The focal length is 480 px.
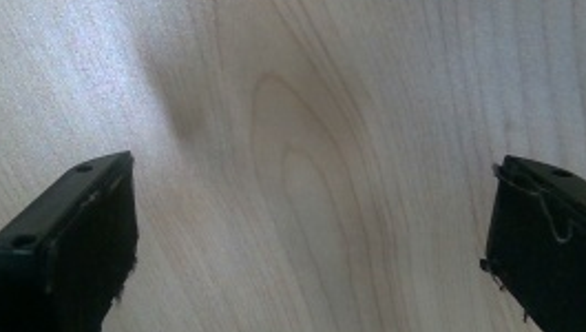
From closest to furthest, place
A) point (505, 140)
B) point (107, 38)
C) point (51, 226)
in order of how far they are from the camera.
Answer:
1. point (51, 226)
2. point (107, 38)
3. point (505, 140)

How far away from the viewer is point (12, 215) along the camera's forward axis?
0.134 m

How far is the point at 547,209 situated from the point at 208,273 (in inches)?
3.83

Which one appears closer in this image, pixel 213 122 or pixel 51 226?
pixel 51 226

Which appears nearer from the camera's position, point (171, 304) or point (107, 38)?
point (107, 38)

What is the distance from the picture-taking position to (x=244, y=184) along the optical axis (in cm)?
13.8

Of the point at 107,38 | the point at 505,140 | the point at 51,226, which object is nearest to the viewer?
the point at 51,226

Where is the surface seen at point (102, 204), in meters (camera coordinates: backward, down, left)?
(-0.082, 0.007, 0.033)

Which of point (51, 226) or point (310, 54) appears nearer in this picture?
point (51, 226)

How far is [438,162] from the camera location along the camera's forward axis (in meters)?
0.142

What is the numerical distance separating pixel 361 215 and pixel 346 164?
0.057 ft

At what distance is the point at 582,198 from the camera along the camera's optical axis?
0.266 feet

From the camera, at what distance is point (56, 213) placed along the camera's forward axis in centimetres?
7.1

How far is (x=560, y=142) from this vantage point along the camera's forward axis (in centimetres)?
14.3

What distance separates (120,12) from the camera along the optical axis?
117 mm

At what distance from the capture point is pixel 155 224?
0.140 meters

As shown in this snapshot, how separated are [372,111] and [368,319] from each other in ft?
0.233

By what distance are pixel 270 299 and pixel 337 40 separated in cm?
8.3

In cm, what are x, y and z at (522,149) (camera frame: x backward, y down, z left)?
(-14.3, -0.5, -6.6)

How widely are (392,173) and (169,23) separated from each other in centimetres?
7.5

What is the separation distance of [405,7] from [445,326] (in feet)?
0.345

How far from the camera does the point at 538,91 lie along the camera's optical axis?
13.6 cm

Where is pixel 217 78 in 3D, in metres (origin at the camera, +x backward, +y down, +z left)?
(-0.126, -0.023, 0.020)
